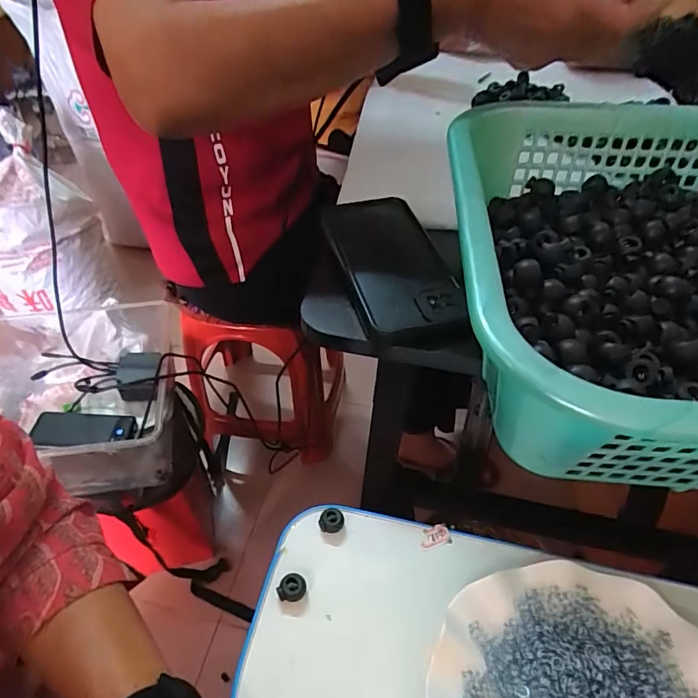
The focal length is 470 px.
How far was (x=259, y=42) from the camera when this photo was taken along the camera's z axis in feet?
1.149

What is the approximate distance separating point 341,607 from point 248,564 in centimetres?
72.4

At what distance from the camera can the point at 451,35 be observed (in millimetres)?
400

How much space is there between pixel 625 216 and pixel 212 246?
0.528 metres

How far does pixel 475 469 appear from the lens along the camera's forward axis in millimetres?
487

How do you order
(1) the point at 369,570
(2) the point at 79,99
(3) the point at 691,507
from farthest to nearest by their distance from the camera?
1. (2) the point at 79,99
2. (3) the point at 691,507
3. (1) the point at 369,570

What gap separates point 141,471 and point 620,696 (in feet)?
2.125

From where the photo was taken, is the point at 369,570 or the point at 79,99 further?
the point at 79,99

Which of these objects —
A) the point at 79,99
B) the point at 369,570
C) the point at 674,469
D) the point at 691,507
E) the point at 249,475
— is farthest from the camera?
the point at 79,99

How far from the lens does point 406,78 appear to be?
2.271 ft

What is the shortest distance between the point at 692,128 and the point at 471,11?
0.185 meters

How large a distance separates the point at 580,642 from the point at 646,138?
14.13 inches

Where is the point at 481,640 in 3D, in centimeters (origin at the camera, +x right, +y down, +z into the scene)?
(8.0, 17.8, 27.1)

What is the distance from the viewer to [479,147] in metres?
0.359

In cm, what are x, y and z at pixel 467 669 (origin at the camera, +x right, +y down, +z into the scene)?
(6.9, 18.8, 25.9)

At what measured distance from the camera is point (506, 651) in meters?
0.268

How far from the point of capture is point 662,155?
0.389 m

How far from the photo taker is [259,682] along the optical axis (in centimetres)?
26.6

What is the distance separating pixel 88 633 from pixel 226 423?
32.09 inches

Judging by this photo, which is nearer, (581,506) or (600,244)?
(600,244)

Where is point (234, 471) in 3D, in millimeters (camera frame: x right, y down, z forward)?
(-279, 300, 1078)

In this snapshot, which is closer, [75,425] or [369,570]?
[369,570]

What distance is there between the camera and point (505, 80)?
67.1 cm
